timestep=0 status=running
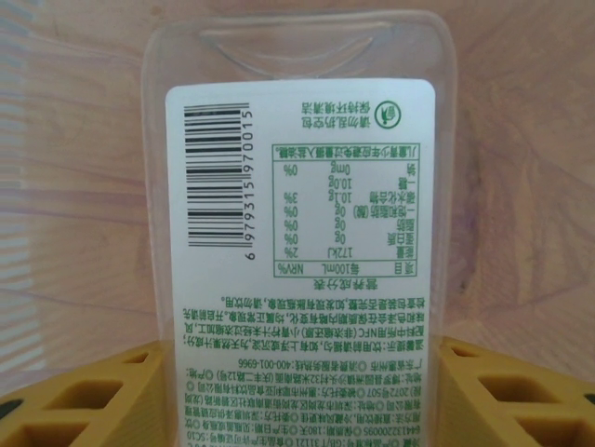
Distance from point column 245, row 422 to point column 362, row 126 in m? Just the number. 0.063
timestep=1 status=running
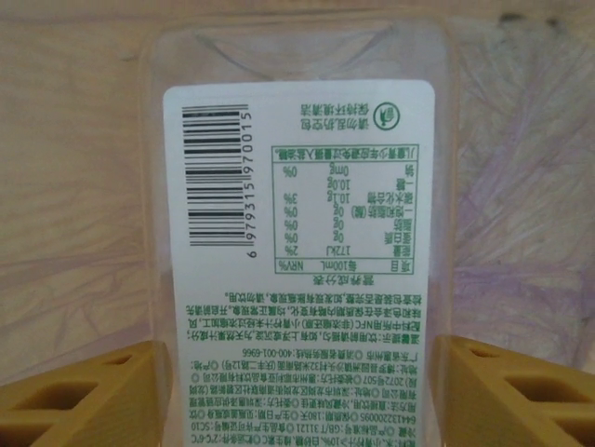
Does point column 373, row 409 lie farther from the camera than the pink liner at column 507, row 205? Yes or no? No
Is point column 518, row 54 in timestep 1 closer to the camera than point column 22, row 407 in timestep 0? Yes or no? No
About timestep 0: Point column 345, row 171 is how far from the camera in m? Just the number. 0.070
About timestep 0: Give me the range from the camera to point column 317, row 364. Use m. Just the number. 0.072
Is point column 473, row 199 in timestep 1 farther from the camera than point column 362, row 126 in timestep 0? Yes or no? Yes
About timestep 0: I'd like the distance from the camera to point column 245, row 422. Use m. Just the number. 0.073
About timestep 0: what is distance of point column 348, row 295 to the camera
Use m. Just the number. 0.071
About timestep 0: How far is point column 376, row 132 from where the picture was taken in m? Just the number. 0.069
